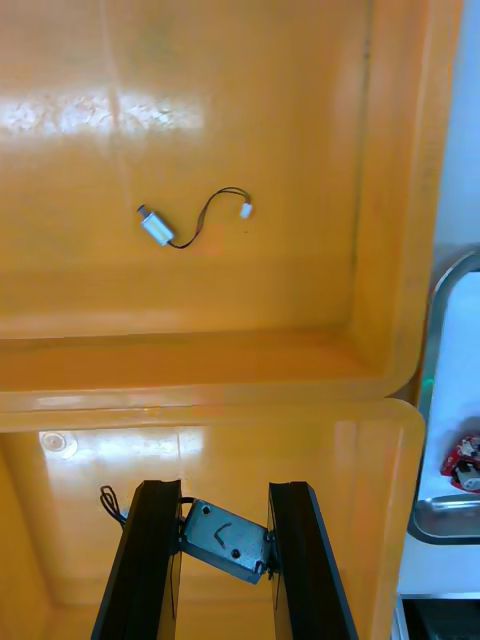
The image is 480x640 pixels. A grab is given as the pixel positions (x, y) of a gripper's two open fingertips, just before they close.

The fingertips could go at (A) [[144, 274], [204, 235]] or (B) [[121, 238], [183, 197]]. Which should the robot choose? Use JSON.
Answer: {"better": "B", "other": "misses"}

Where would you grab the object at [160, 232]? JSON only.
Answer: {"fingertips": [[137, 238], [174, 206]]}

